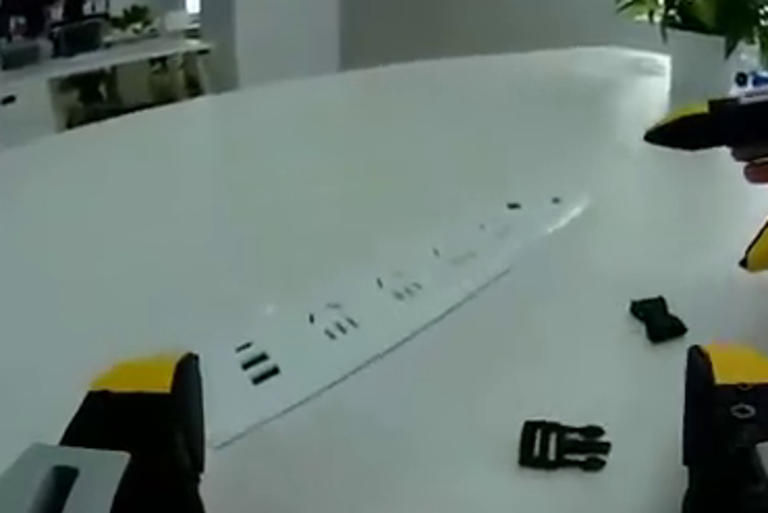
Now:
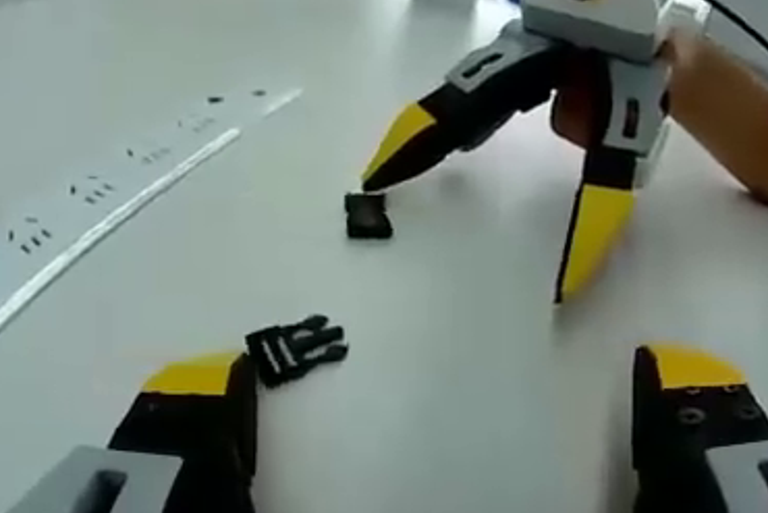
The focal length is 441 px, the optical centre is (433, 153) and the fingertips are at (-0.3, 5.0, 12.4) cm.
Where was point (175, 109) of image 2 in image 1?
[472, 211]
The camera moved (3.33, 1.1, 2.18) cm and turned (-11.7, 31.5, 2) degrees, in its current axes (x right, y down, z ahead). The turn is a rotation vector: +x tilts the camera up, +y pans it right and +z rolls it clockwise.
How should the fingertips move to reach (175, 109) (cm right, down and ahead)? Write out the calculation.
Match in image 1: (472, 211)
Lens distortion: too large to triangulate
Estimated depth: about 25.2 cm
Right of the camera: about -16.9 cm
Down from the camera: about -2.9 cm
From the fingertips = (right, down, depth) - fingertips = (-16.9, -2.9, 25.2) - (-0.3, 5.0, 12.4) = (-16.6, -7.9, 12.8) cm
Would closing now pinch that exact spot? no
